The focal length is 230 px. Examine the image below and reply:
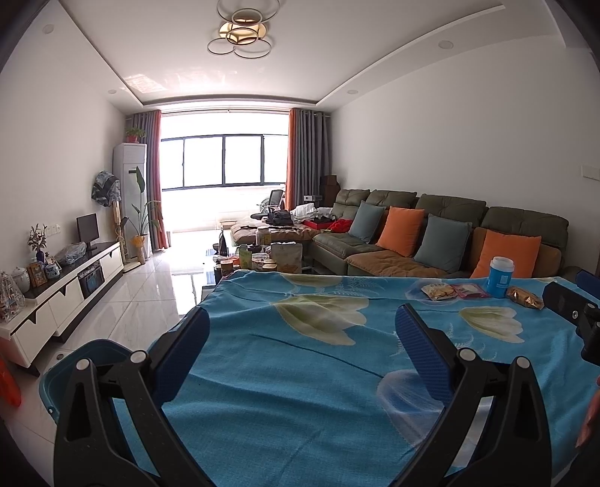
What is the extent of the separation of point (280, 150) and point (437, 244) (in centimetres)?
444.8

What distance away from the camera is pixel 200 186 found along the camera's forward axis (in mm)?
4569

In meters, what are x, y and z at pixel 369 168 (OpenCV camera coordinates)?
(0.916, -1.007, 2.950)

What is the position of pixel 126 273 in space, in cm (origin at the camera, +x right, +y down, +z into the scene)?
(-219.8, 40.0, 225.6)

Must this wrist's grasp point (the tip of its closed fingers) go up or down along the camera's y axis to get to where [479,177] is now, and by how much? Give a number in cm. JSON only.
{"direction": "up", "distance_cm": 56.5}

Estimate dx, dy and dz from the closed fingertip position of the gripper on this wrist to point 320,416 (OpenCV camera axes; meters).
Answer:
(0.016, 0.114, 0.024)

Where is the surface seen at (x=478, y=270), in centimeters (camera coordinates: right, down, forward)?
(107.0, 17.6, 109.3)

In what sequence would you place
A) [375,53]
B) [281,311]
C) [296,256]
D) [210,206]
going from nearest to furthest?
[281,311] < [296,256] < [375,53] < [210,206]

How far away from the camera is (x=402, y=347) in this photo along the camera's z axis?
24.8cm

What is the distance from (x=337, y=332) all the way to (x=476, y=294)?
308mm

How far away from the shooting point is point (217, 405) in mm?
158

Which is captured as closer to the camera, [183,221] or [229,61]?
[229,61]

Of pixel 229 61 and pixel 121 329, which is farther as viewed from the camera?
pixel 229 61

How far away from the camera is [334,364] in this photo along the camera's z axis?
226mm

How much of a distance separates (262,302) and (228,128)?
16.183 feet

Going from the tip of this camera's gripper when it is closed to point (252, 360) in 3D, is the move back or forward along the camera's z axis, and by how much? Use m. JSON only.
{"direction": "forward", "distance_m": 0.100}

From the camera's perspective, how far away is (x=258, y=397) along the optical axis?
6.78 inches

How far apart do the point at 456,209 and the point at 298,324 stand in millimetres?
1749

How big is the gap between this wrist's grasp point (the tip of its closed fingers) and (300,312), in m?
0.20

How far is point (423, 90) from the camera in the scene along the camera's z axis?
70.25 inches

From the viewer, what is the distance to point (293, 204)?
385.2 cm

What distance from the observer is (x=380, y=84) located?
2.36m

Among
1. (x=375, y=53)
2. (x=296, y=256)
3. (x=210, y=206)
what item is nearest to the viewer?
(x=296, y=256)

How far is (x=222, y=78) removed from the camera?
230.4 cm

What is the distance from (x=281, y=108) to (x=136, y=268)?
3.42m

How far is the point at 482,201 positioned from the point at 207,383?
1.93m
